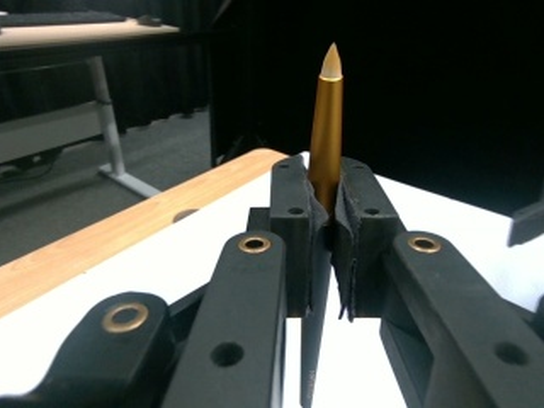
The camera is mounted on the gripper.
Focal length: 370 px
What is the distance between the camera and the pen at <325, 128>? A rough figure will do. 10 centimeters
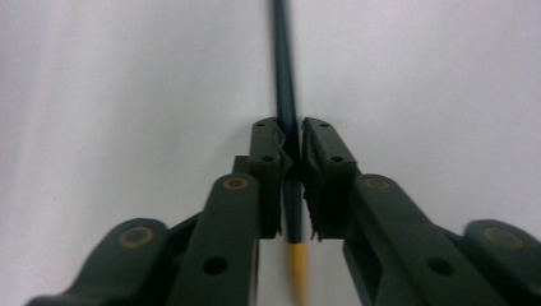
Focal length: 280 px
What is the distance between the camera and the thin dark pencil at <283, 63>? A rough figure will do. 10 centimeters
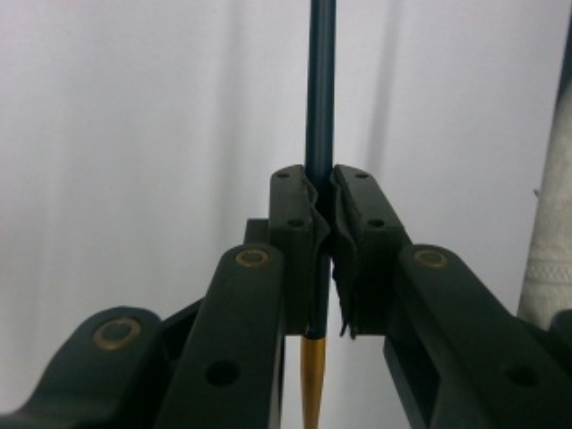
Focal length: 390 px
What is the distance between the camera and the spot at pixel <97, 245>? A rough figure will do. 17 centimeters
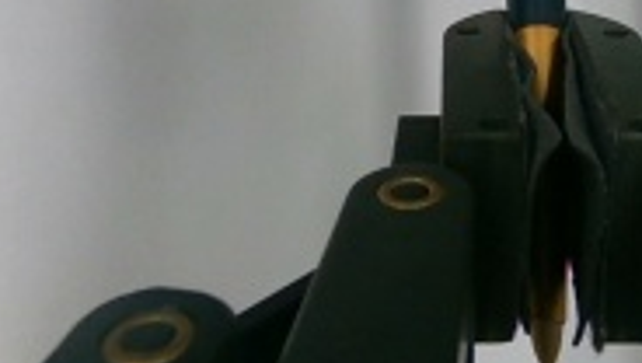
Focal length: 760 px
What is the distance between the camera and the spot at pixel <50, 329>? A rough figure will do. 18 centimeters
